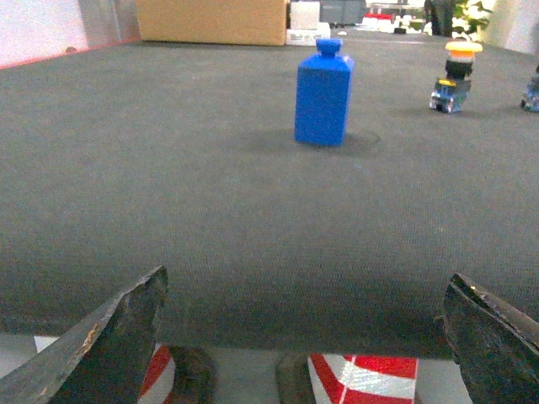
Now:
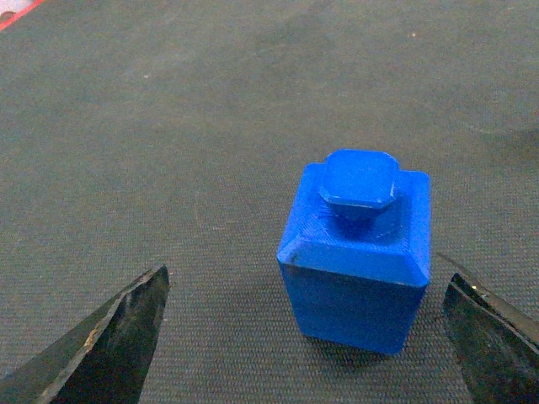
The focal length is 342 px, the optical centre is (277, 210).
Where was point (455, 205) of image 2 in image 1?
[370, 121]
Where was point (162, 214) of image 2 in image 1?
[217, 113]
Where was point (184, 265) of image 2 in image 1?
[232, 126]
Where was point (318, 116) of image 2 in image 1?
hidden
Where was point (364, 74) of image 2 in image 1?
hidden
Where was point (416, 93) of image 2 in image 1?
[357, 95]
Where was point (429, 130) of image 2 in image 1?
[362, 104]
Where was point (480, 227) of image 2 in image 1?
[381, 126]
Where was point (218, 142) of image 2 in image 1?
[246, 99]
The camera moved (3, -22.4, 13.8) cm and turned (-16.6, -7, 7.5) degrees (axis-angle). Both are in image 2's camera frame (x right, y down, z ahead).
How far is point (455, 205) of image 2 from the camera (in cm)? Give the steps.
Same point in image 1: (370, 121)
Lens distortion: small
With the camera's turn undone = (370, 121) rotated by (16.6, 7, -7.5) degrees = (411, -21)
Disparity in y = -21 - 205 = -226 px
Pixels from centre = -21 - 210 = -231 px
Depth = (focal length * move down - pixels from centre * move ahead) / disparity = (342 * (-22.4) - (-231) * 13.8) / (-226) = (-7660.8 - (-3187.8)) / (-226) = -4473 / (-226) = 19.8 cm
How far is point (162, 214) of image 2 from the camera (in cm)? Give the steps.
Same point in image 1: (217, 113)
Lens distortion: small
With the camera's turn undone = (217, 113) rotated by (16.6, 7, -7.5) degrees = (234, 3)
Disparity in y = 3 - 214 = -211 px
Pixels from centre = 3 - 210 = -207 px
Depth = (focal length * move down - pixels from centre * move ahead) / disparity = (342 * (-22.4) - (-207) * 13.8) / (-211) = (-7660.8 - (-2856.6)) / (-211) = -4804.2 / (-211) = 22.8 cm
